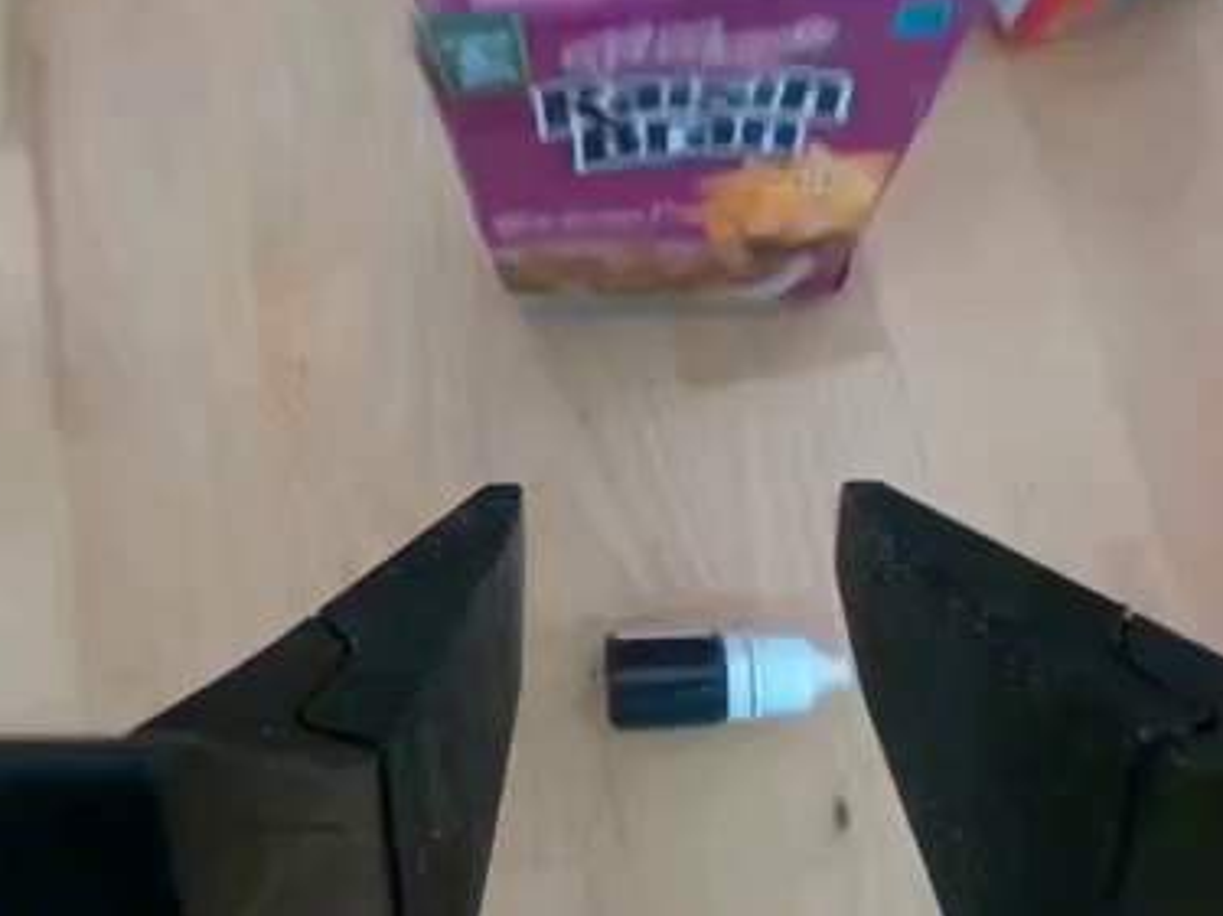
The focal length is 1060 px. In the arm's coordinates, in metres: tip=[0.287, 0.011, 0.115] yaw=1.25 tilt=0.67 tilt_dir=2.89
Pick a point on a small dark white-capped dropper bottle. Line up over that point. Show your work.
Small dark white-capped dropper bottle: pixel (689, 679)
Where the gripper would land: (660, 603)
Error right in the picture ≈ 0.005 m
Error up in the picture ≈ -0.015 m
Picture right, in the arm's axes = (cos(yaw), sin(yaw)) = (cos(1.25), sin(1.25)) = (0.315, 0.949)
Picture up, in the arm's axes = (-sin(yaw), cos(yaw)) = (-0.949, 0.315)
Move = error right × picture right + error up × picture up = 0.005 × (0.315, 0.949) + (-0.015) × (-0.949, 0.315) = (0.016, 0.000) m
Goal = tip + move = (0.287, 0.011) + (0.016, 0.000) = (0.303, 0.011) m
Length of the move = √(0.016² + 0.000²) = 0.016 m
Lined up to begin with (within 0.02 m)? 0.016 < 0.02, so yes
